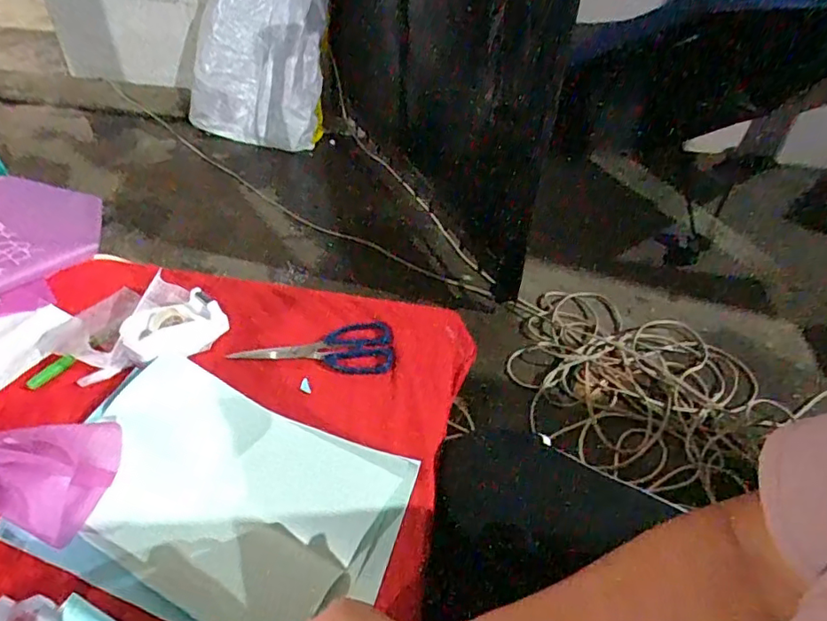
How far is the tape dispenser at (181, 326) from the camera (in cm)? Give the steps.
Edge pixels: (123, 346), (222, 308)
Actual span across the line of sight ≈ 11.4 cm
Span in pixels = √((222 - 123)² + (346 - 308)²) = 106 px
Focal length ≈ 560 px
Distance from the camera = focal length · actual span / span in pixels = 560 · 11.4 / 106 = 60.2 cm
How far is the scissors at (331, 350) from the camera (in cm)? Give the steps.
Edge pixels: (226, 356), (396, 356)
Actual span across the line of sight ≈ 19.2 cm
Span in pixels = 396 - 226 = 170 px
Distance from the camera = focal length · actual span / span in pixels = 560 · 19.2 / 170 = 63.2 cm
